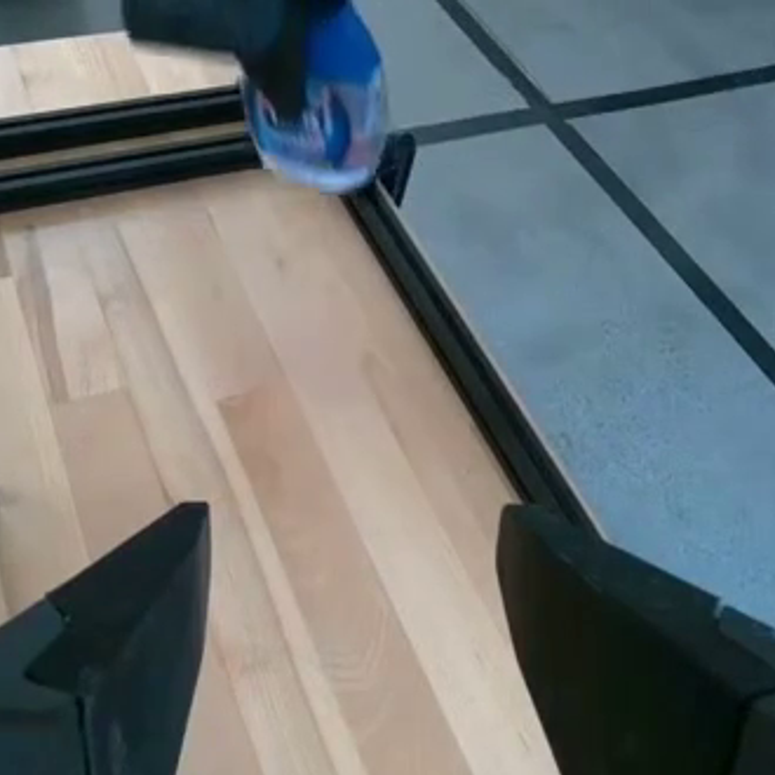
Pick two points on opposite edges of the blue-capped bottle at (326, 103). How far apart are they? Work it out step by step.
Physical size: about 7.4 cm
Edge pixels: (252, 135), (384, 80)
Apparent size = sqrt((384 - 252)^2 + (135 - 80)^2) = 143 px
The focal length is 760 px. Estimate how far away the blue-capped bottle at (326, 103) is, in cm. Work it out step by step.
Depth = focal length * physical size / apparent size = 760 * 7.4 / 143 = 39.3 cm
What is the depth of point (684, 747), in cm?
6.6
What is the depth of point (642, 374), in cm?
158.5
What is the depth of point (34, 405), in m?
0.444
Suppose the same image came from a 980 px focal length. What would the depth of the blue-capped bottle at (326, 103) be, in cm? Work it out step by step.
Depth = focal length * physical size / apparent size = 980 * 7.4 / 143 = 50.7 cm
